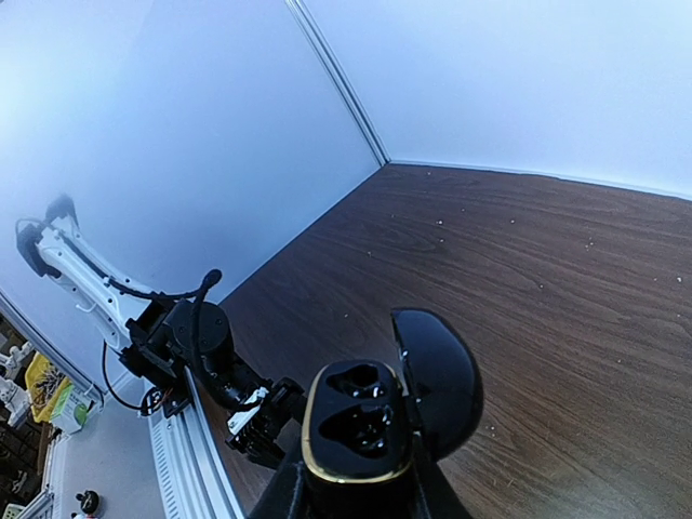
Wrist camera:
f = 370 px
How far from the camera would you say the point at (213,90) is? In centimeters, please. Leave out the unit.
75.7

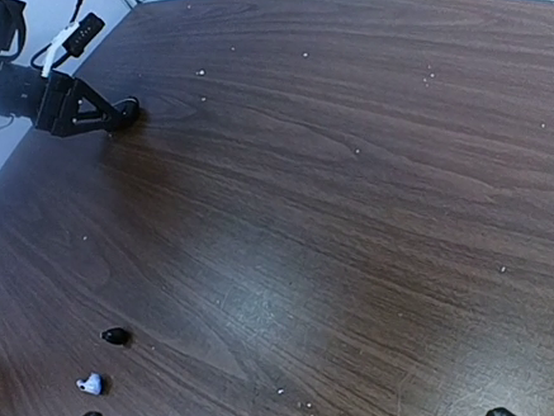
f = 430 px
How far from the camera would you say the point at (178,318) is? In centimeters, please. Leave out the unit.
32.7

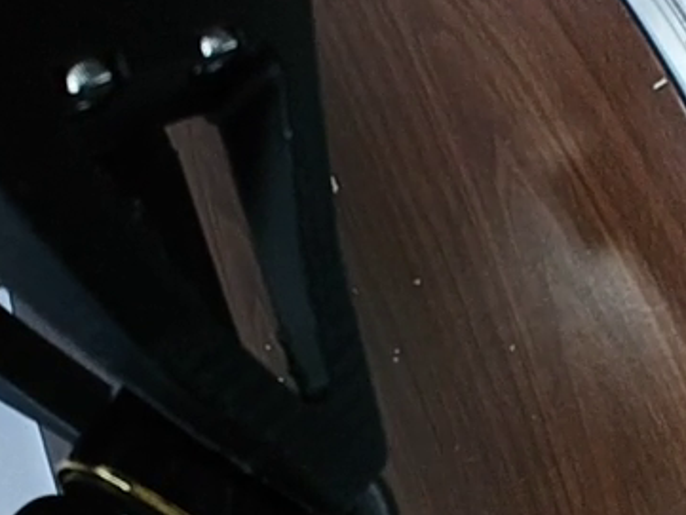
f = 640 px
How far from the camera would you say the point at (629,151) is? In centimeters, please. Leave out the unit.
25.1

